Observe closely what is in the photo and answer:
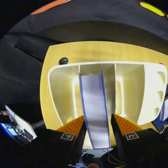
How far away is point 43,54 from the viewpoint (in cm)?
52.3

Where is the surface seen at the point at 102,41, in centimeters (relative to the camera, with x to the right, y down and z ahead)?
(8.8, -27.6, 34.6)

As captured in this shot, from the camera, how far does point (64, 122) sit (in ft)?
0.696

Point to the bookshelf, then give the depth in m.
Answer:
[152, 93], 0.142 m

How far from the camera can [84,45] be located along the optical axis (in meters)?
0.358

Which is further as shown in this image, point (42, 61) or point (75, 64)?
point (42, 61)

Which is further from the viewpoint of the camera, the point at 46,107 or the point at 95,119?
the point at 46,107

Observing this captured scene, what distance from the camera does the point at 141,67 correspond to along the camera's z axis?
0.144 m

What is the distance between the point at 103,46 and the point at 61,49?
0.240 m

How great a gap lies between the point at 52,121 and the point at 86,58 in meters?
0.416

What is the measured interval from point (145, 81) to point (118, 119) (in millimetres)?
131

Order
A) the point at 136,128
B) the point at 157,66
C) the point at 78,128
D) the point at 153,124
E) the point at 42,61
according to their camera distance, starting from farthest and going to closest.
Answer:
the point at 42,61 > the point at 153,124 > the point at 157,66 > the point at 78,128 > the point at 136,128

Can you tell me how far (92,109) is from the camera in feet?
0.329

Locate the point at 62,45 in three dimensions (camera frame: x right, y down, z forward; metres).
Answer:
(-0.147, -0.257, 0.378)

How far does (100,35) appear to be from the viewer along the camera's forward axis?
0.306 m

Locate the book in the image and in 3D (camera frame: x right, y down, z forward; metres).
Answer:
(94,109), at (0.014, 0.042, 0.100)

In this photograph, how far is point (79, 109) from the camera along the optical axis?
0.319 metres

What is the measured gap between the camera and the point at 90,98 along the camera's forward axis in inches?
4.00

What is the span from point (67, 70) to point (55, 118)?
0.303 meters
